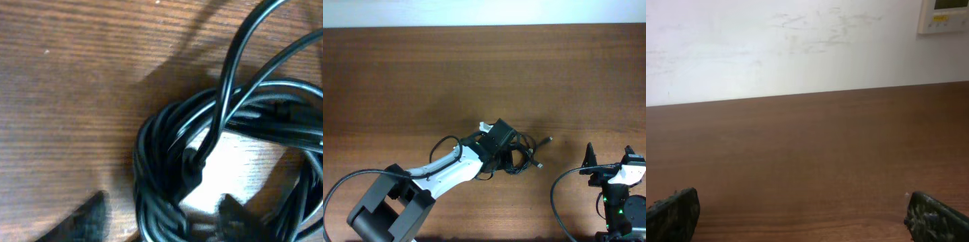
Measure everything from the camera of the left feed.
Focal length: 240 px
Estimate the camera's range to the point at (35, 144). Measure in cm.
9.1
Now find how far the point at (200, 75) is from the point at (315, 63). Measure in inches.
2.4
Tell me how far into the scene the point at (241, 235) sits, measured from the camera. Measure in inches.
2.8
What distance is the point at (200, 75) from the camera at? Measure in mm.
101
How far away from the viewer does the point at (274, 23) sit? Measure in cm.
10.3
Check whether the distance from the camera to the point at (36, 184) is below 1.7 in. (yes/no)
no
